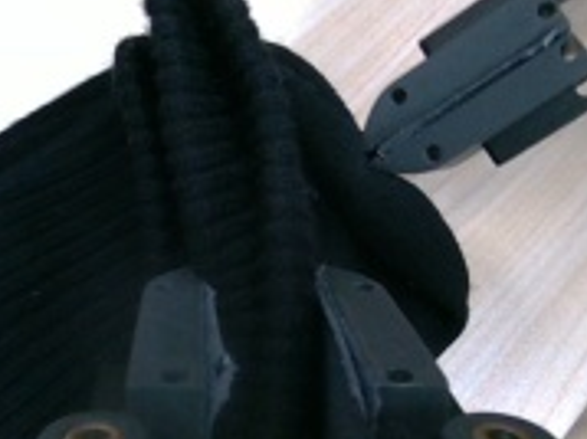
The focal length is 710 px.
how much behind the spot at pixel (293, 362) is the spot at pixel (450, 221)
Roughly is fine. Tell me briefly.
by 8 centimeters
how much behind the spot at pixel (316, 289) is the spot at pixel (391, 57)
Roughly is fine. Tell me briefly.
by 8 centimeters
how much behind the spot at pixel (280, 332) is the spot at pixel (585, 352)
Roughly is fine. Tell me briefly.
by 9 centimeters
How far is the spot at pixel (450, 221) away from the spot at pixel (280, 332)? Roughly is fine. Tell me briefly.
About 9 centimeters, straight-line.
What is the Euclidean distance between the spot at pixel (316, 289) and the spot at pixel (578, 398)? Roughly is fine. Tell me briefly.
It comes to 11 centimeters.
